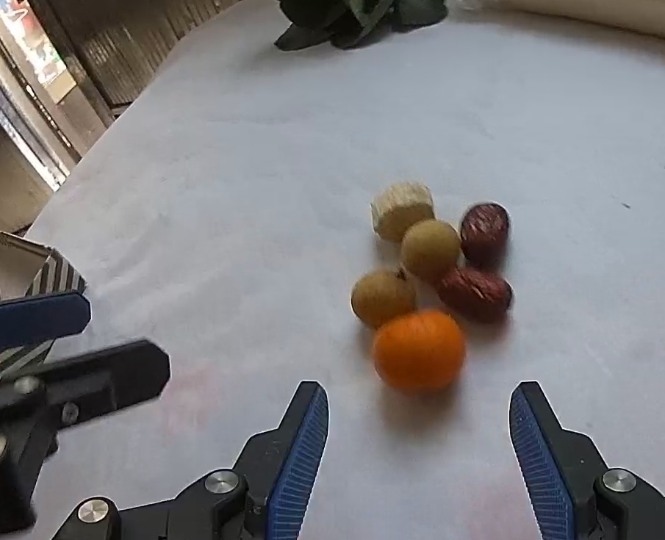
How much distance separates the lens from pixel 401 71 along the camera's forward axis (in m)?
0.290

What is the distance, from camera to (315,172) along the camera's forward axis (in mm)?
253

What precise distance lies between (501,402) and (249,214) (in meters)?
0.169

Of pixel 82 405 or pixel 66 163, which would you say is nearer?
pixel 82 405

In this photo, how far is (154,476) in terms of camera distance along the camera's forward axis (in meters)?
0.176

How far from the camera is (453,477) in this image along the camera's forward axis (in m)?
0.137

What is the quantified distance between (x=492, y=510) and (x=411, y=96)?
9.26 inches

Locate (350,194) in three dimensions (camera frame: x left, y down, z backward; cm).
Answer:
(-0.9, -3.9, -23.2)

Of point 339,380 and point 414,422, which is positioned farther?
point 339,380

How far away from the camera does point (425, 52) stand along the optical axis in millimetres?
297

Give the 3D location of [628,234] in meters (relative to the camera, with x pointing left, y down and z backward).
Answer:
(-0.125, -0.016, -0.163)

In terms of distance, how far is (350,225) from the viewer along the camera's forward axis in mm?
219

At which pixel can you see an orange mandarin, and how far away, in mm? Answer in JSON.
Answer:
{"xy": [419, 349], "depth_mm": 141}

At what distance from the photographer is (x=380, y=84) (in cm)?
28.7

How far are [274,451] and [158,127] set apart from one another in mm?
359

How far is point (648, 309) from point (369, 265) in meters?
0.120

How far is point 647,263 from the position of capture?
15.2 centimetres

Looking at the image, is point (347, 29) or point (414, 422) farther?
point (347, 29)
